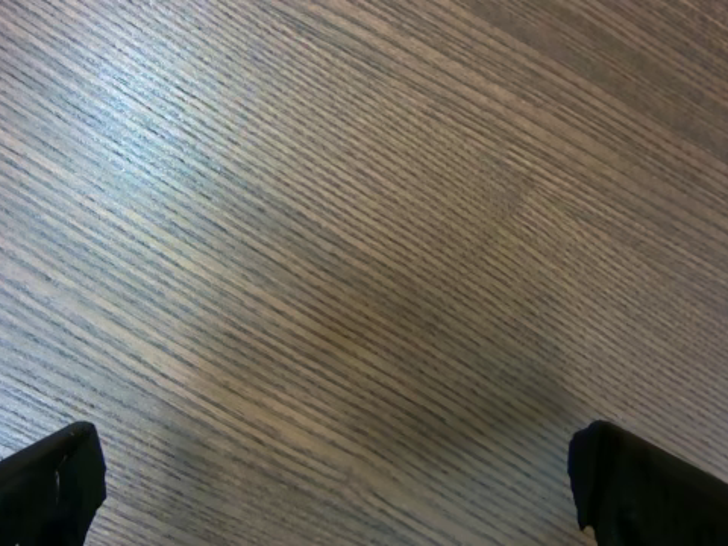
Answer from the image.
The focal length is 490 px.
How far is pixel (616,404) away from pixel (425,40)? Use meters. I get 0.117 m.
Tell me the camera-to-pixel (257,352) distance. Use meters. Close to 0.131 m.
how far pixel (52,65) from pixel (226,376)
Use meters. 0.092 m or so.
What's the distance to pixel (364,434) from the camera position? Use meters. Estimated at 0.135 m.
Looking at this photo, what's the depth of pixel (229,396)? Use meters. Roughly 0.130 m.
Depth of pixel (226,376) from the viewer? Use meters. The depth is 0.130 m.
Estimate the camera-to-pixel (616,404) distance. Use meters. Depth: 0.145 m.
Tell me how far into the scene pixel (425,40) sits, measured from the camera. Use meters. It's 0.136 m away.
